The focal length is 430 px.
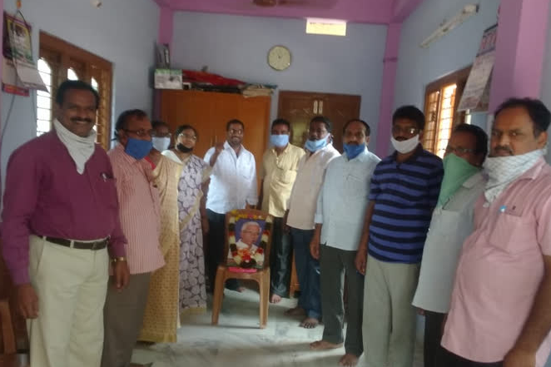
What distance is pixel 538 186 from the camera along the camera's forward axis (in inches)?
50.5

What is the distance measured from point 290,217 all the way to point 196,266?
761mm

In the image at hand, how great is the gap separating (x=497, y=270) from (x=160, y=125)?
2321mm

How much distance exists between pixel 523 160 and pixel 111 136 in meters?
3.41

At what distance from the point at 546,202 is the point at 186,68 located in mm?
4392

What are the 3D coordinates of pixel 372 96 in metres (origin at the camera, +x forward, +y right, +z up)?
(5.00, 1.12, 1.01)

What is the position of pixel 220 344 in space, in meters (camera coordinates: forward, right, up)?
(2.84, -0.36, -1.06)

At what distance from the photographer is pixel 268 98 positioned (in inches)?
187

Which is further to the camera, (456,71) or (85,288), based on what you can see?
(456,71)

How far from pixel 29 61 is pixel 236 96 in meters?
2.48

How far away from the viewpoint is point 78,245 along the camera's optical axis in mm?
1734

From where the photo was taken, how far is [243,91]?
15.4 feet

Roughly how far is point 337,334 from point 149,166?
1607 mm

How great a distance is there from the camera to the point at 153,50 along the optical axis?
15.6 ft

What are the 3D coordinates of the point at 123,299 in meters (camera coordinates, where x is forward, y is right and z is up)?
(2.19, -0.76, -0.58)

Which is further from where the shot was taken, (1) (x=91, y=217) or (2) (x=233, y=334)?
(2) (x=233, y=334)

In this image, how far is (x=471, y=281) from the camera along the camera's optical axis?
1.40 m

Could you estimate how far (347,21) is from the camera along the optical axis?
4.86 m

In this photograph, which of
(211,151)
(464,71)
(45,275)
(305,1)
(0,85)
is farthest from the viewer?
(305,1)

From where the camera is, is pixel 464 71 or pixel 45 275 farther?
pixel 464 71

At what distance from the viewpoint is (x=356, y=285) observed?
2.49 m

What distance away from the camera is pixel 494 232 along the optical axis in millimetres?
1352

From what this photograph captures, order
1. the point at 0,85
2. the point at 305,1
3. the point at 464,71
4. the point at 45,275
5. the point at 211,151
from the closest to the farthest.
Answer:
the point at 45,275, the point at 0,85, the point at 464,71, the point at 211,151, the point at 305,1
